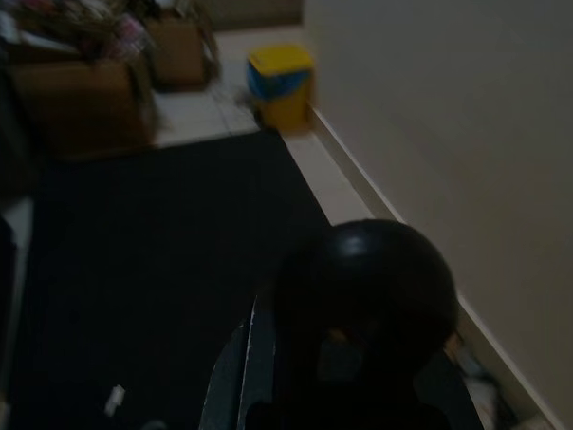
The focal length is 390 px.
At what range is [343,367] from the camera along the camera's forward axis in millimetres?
72

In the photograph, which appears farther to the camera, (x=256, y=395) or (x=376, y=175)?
(x=376, y=175)

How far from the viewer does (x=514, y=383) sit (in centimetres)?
83.0

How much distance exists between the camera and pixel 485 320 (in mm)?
873

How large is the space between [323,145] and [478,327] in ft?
2.67

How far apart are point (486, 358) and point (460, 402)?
97.8 centimetres

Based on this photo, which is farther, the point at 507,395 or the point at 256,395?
the point at 507,395

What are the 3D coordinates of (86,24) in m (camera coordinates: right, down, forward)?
(-0.636, -0.607, 1.224)

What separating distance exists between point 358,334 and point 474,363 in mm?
1007

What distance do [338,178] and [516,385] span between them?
0.77 metres

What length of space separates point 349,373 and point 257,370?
0.02 meters

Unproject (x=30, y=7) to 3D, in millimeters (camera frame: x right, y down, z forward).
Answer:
(-762, -620, 1153)

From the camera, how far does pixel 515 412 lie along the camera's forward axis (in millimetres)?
842

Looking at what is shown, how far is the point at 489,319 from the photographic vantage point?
86.3 cm

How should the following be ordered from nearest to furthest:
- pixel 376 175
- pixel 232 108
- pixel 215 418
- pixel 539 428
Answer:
pixel 215 418
pixel 539 428
pixel 376 175
pixel 232 108

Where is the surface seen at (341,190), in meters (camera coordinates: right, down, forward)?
(0.186, -0.082, 1.275)

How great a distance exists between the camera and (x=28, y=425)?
803 mm

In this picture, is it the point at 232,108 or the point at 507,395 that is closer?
the point at 507,395

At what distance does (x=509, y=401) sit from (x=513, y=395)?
20mm

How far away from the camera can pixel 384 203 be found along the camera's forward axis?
3.703 feet

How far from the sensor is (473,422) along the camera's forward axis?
6.5 centimetres

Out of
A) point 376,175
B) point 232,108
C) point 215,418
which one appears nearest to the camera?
point 215,418

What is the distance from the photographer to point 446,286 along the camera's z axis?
67 mm
